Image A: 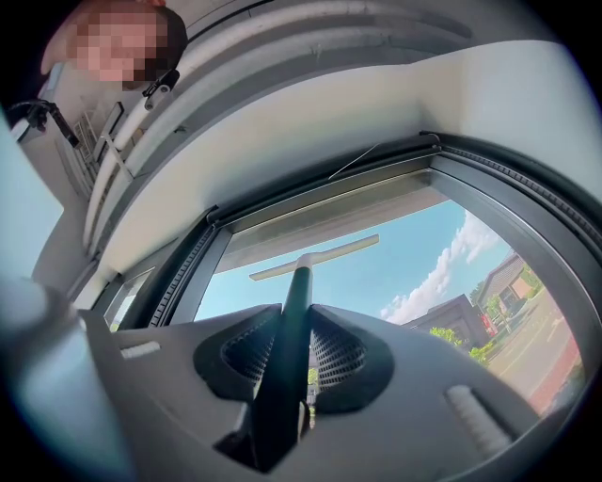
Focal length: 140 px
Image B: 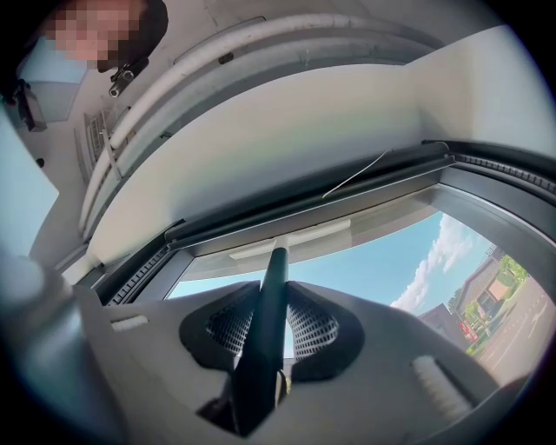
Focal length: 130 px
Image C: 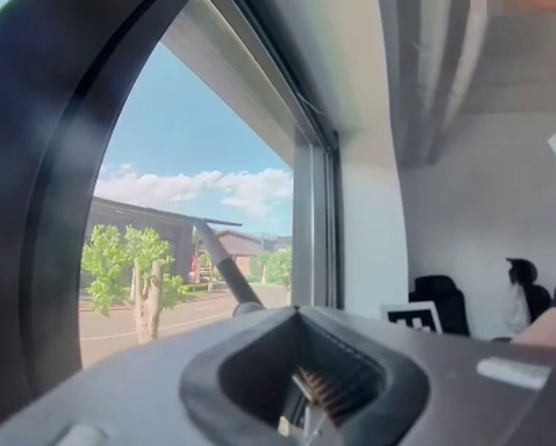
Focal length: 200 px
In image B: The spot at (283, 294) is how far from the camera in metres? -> 0.100 meters
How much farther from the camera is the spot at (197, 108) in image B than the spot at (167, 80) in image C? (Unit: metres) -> 0.067 meters
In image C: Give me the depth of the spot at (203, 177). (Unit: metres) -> 0.478 meters
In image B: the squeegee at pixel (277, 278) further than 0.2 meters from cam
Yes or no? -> no
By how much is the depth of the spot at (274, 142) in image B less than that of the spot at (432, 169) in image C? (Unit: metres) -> 1.071 meters
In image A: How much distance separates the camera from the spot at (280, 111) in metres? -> 0.334 meters
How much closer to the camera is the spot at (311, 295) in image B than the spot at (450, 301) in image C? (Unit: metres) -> 0.982 meters
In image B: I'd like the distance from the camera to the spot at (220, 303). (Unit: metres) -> 0.064 meters
